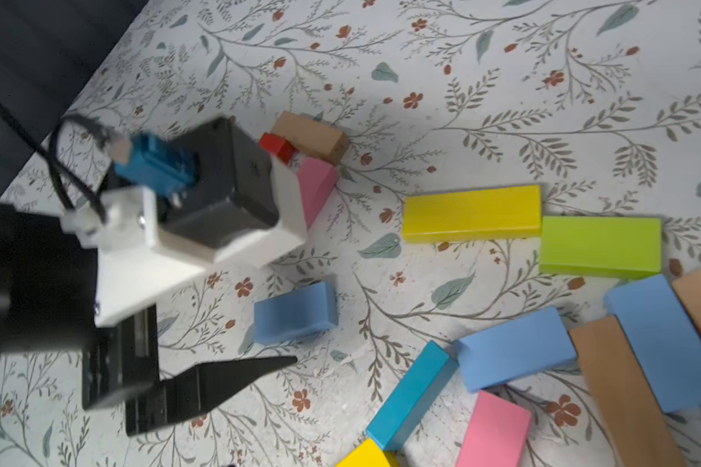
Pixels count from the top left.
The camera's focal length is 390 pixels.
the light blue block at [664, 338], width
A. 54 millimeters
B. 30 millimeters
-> B
